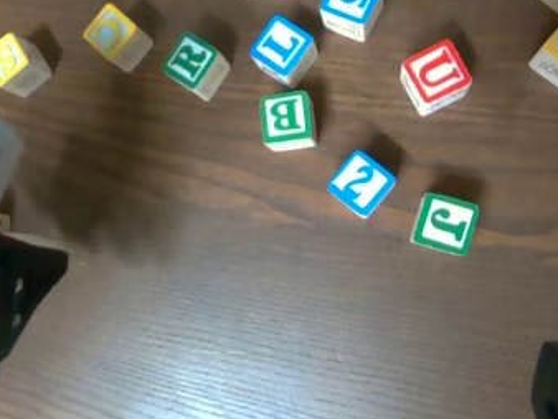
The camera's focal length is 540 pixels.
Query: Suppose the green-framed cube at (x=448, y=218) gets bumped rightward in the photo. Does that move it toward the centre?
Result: no
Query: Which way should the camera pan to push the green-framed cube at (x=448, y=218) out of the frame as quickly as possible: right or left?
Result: left
